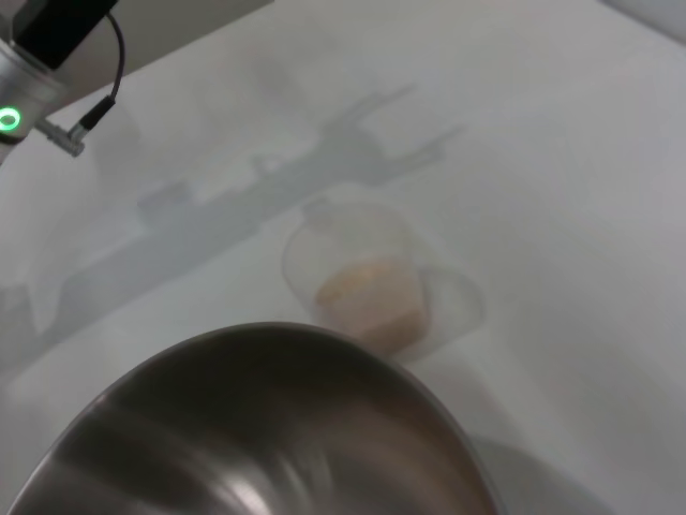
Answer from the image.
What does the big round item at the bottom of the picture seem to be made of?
It seems to be made of shiny metal, such as stainless steel.
Do you think the surface at x=403, y=26 or the surface at x=57, y=285 is closer to the camera?
the surface at x=57, y=285
Out of the spot located at x=370, y=302 and the surface at x=659, y=28, which one is the farther away?
the surface at x=659, y=28
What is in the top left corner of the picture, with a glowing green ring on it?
It is part of a silver and black device, probably a robot arm, with a cable attached.
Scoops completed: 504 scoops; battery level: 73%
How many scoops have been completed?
504 scoops have been completed.
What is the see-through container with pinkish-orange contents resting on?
It is resting on a white surface.
